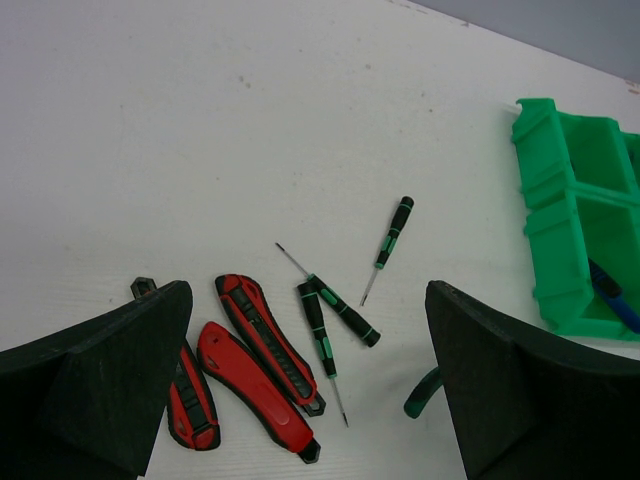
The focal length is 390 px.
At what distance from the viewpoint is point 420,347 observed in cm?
43.0

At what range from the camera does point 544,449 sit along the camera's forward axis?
72mm

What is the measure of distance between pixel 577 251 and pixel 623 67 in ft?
1.710

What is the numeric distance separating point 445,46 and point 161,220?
505mm

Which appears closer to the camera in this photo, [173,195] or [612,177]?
[173,195]

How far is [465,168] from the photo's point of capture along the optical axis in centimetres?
53.8

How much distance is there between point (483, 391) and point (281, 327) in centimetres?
30.2

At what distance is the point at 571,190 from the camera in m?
0.479

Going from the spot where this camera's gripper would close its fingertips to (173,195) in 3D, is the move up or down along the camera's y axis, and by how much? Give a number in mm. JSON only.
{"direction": "up", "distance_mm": 66}

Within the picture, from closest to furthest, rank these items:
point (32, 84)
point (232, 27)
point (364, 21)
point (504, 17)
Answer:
point (32, 84), point (232, 27), point (364, 21), point (504, 17)

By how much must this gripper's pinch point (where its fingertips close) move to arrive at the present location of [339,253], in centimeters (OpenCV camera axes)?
(2.5, -0.7, 28.2)

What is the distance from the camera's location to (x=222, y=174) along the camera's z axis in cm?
41.4

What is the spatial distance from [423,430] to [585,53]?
72.7 cm

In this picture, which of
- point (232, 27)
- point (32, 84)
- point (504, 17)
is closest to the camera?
point (32, 84)

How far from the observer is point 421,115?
0.540 m

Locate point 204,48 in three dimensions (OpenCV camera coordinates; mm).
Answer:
(-138, -231, 454)

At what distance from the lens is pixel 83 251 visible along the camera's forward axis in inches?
13.62

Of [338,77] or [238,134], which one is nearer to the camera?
[238,134]

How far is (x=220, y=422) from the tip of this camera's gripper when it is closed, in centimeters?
25.2

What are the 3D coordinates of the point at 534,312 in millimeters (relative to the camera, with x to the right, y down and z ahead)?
(273, 87, 500)

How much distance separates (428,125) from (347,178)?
16.3cm

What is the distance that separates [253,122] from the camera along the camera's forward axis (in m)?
0.446

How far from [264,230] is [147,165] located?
133mm

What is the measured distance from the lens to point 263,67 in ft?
1.557

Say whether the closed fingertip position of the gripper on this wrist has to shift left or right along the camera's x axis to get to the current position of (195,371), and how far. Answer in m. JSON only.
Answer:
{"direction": "left", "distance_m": 0.104}

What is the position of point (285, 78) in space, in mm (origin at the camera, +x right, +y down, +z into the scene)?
(-46, -206, 480)

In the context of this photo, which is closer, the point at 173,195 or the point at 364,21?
the point at 173,195
